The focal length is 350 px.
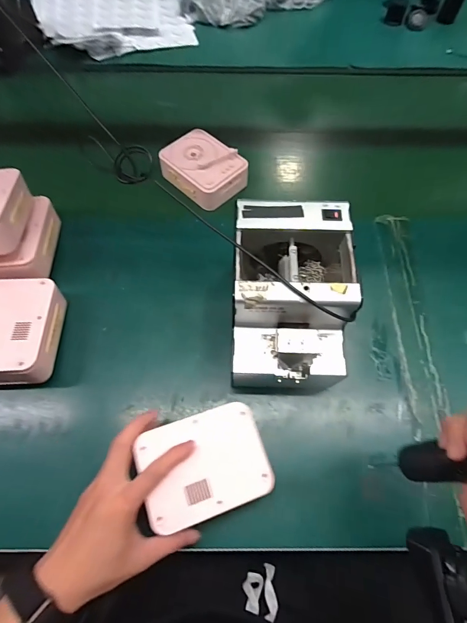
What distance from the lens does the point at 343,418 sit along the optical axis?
1.409 ft

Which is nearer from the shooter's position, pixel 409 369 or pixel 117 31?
pixel 409 369

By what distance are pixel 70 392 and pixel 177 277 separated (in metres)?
0.204

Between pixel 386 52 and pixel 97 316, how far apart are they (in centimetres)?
81.7

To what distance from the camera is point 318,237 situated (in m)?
0.420

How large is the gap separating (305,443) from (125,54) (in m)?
0.834

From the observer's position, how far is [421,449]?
31.5cm

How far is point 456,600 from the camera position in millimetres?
263

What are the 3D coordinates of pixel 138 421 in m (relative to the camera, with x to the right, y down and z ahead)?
(-0.101, 0.116, 0.368)

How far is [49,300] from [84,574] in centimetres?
29.4

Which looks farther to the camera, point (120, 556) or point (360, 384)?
point (360, 384)

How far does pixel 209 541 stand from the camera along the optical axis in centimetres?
36.3

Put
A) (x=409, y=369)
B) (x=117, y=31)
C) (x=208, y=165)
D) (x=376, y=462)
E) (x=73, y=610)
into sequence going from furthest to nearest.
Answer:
1. (x=117, y=31)
2. (x=208, y=165)
3. (x=409, y=369)
4. (x=376, y=462)
5. (x=73, y=610)

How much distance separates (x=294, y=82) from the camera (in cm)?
81.2

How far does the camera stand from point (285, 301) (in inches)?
13.24

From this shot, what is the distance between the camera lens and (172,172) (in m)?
0.561

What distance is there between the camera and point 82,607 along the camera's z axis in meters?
0.303

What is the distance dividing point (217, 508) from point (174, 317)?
9.57 inches

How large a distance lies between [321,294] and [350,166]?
2.229ft

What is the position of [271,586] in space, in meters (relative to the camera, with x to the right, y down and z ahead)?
(0.047, 0.342, 0.434)

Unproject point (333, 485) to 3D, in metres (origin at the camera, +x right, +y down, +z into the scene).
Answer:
(0.114, 0.200, 0.400)

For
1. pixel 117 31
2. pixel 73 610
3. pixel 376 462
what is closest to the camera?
pixel 73 610

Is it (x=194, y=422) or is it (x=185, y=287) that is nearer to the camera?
(x=194, y=422)
